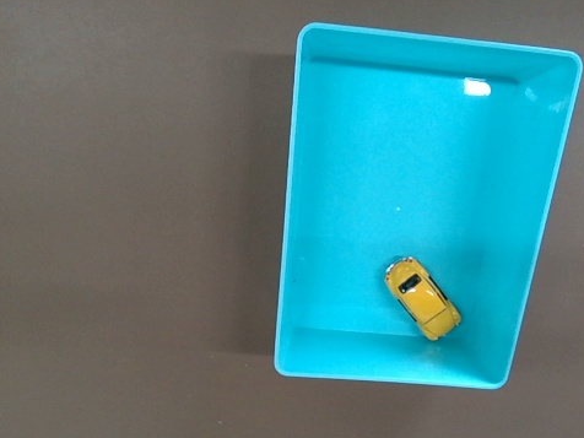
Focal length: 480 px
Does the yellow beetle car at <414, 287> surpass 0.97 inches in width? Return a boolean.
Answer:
true
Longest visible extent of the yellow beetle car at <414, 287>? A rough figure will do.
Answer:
4 inches
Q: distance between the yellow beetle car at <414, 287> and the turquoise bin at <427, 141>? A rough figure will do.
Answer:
6 inches
